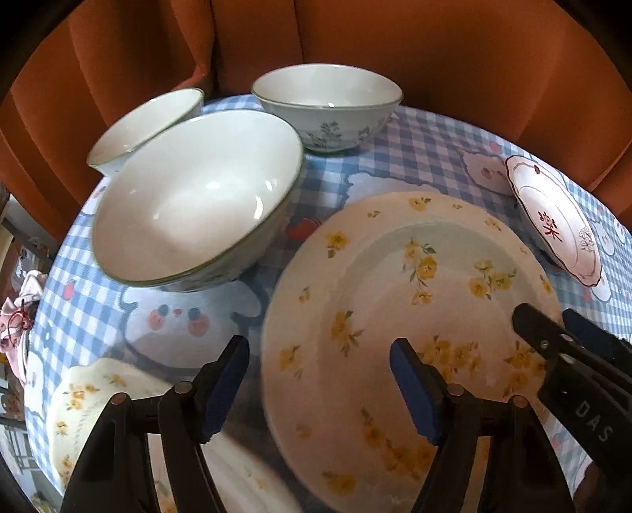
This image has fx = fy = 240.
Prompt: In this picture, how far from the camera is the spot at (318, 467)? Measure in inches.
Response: 3.1 in.

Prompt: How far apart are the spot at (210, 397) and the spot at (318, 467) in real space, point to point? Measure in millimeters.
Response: 55 mm.

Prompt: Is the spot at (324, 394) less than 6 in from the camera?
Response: Yes.

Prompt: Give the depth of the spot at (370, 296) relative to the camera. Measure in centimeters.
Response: 13.3 cm.

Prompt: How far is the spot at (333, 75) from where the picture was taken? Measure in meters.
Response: 0.181 m.

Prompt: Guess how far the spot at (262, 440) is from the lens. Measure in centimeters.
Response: 11.1 cm.

